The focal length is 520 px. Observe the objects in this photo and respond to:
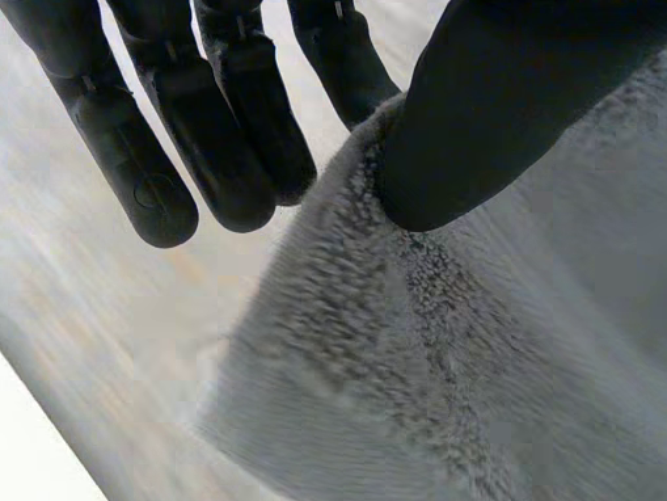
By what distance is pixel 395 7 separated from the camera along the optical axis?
24.19 inches

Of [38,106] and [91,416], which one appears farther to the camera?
[38,106]

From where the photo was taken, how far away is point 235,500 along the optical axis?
0.506 metres

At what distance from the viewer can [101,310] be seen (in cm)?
57.0

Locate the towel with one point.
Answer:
(472,378)

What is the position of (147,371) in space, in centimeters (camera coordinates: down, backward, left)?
(13.1, -54.7, 20.1)

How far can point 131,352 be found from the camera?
55.4cm

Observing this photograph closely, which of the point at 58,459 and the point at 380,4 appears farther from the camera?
the point at 380,4

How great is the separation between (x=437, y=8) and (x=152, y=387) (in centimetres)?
53.9

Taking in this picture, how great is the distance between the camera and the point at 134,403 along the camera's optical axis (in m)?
0.541

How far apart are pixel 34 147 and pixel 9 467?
376 millimetres

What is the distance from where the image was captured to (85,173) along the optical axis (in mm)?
611

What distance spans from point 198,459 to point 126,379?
0.117 metres

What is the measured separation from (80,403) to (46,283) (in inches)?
5.76

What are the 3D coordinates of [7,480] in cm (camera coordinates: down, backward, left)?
(22.5, -48.5, 31.9)

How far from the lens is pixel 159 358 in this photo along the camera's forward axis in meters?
0.549

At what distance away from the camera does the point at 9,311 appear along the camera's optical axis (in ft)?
1.909
